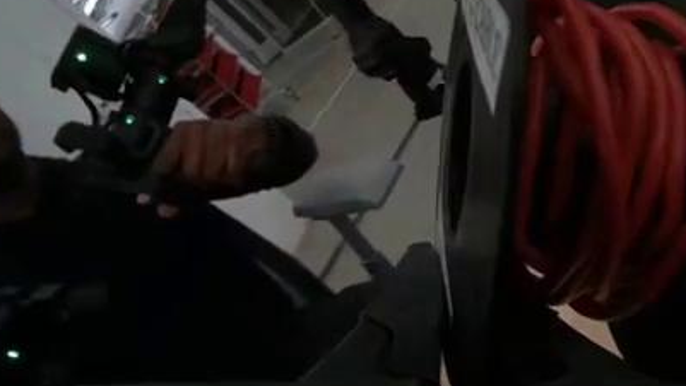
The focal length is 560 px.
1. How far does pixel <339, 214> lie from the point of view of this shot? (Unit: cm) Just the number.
91.3
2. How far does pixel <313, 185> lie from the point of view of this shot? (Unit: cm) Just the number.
101.2
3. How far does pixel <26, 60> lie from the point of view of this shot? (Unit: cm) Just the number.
241.5
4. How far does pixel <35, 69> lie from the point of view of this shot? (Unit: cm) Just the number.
242.2
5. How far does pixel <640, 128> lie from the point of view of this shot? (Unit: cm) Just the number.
7.6
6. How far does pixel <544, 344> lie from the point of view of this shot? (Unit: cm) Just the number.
6.5
